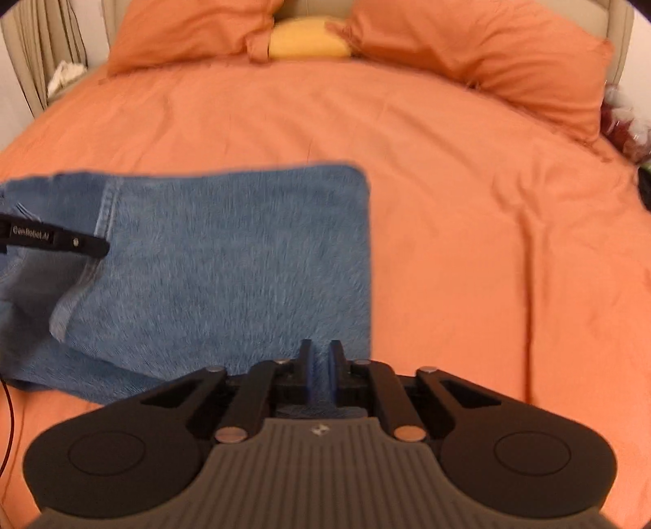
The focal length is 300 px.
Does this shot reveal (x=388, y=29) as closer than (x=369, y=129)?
No

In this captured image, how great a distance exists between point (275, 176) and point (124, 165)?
270 millimetres

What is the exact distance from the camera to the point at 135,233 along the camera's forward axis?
21.7 cm

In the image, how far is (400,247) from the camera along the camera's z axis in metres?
0.245

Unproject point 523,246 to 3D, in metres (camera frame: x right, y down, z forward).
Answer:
(0.194, -0.027, 0.254)

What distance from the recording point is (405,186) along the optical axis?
0.293m

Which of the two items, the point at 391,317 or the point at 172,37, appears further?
the point at 172,37

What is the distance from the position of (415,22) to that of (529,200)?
1.493ft

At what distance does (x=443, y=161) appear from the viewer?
323mm

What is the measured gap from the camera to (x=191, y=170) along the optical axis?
31.3 cm

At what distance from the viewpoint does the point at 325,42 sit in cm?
52.6

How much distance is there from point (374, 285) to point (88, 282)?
23.5 cm

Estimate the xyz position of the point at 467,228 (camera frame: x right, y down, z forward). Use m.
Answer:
(0.131, -0.042, 0.262)

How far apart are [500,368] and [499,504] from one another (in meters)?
0.196

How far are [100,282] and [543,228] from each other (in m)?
0.422

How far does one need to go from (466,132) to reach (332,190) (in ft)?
0.897

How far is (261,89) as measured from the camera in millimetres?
446

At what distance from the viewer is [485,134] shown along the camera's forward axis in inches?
14.64

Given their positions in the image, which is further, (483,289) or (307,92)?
(307,92)

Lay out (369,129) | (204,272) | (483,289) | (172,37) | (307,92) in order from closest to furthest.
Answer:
(204,272) → (483,289) → (369,129) → (307,92) → (172,37)

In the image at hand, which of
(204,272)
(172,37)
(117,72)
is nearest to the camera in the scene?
(204,272)

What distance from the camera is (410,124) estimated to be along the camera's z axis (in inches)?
14.60

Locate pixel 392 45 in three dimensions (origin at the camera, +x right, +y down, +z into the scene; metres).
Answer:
(0.134, -0.473, 0.487)
